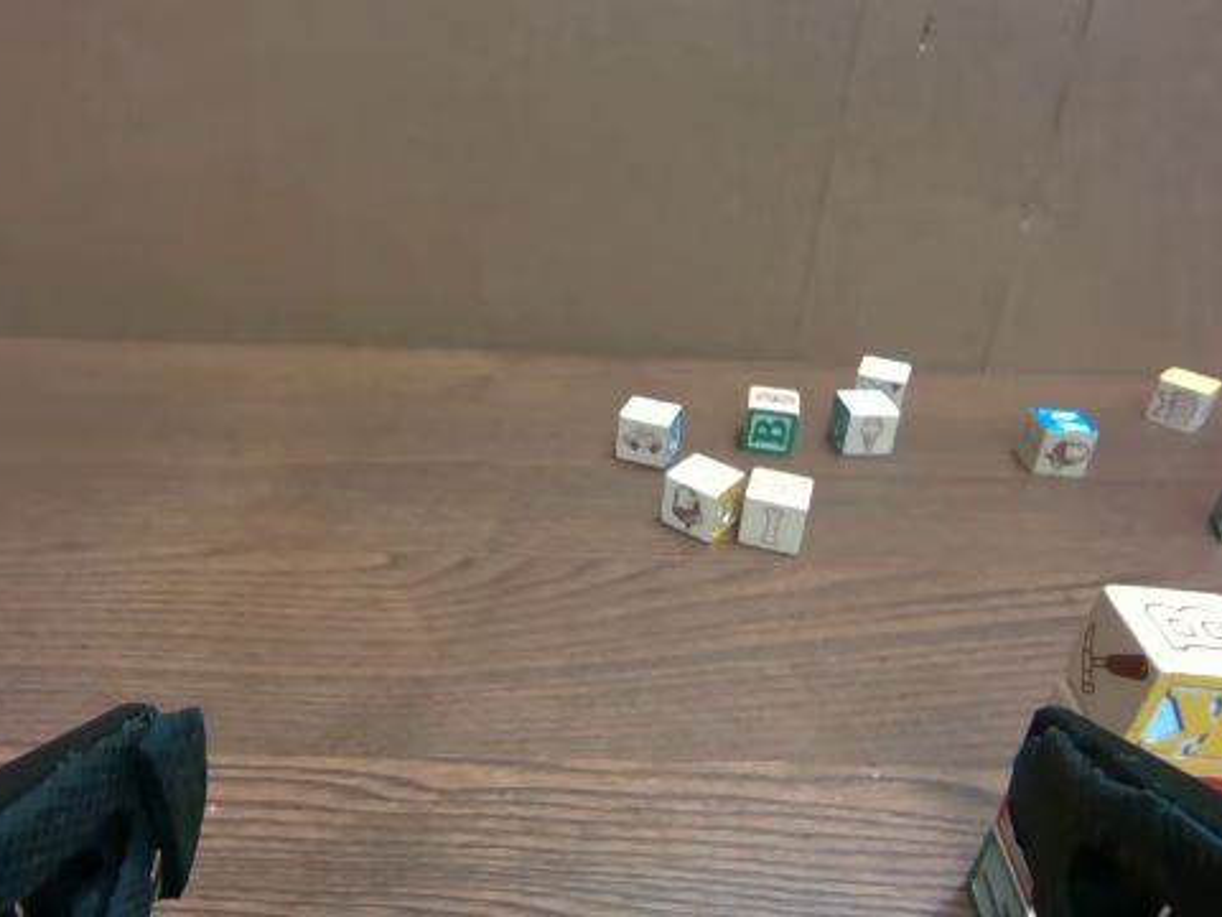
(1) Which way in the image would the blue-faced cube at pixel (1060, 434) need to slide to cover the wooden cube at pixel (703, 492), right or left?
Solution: left
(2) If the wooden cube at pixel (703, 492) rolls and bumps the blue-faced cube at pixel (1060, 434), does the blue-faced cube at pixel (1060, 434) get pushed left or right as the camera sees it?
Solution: right
